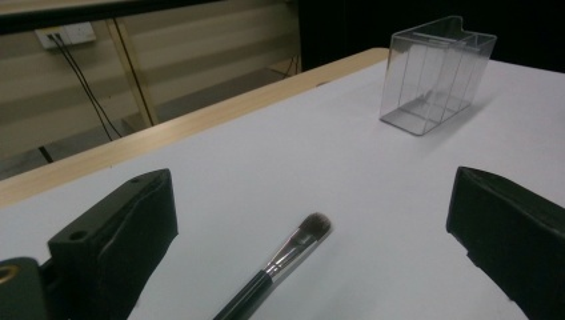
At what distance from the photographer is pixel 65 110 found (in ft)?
3.774

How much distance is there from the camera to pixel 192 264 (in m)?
0.202

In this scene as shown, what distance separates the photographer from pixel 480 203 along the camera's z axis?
0.078 metres

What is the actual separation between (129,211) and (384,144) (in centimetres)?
28.4

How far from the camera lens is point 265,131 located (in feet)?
1.122

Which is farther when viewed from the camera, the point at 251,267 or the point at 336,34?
the point at 336,34

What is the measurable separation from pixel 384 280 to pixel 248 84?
1.940 m

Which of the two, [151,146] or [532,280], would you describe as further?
[151,146]

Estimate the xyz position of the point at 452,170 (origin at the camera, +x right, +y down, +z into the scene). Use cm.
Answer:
(16.1, 1.0, 27.1)

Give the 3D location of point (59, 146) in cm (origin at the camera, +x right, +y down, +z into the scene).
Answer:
(-107.6, -6.7, 138.4)

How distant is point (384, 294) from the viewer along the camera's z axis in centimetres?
17.9

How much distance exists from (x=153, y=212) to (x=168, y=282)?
140mm

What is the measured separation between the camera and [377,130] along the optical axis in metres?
0.335

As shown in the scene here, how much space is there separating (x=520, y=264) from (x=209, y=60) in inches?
63.04

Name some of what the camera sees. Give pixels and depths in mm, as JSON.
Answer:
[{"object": "makeup brush", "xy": [283, 263], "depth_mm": 199}]

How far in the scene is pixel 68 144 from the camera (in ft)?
4.528

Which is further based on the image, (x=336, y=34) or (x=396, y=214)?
(x=336, y=34)

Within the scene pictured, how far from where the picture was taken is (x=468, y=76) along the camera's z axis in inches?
12.47
